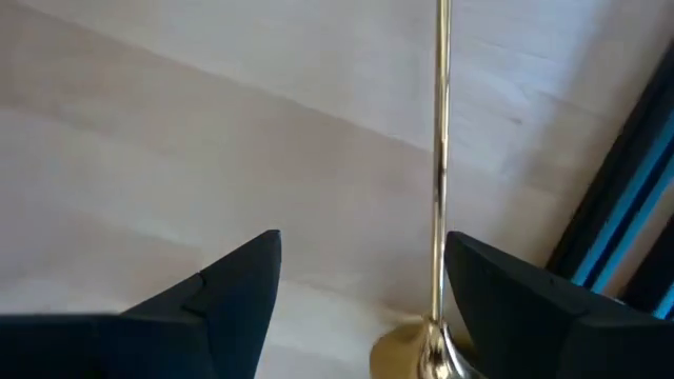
Sighting down the gripper, is the gold candle stick holder at (439, 180) within 22 millimeters of that line?
[A] No
[B] Yes

[A]

how far ahead along the gripper direction is the gold candle stick holder at (439, 180)
[A] 74 millimeters
[B] 126 millimeters

[A]

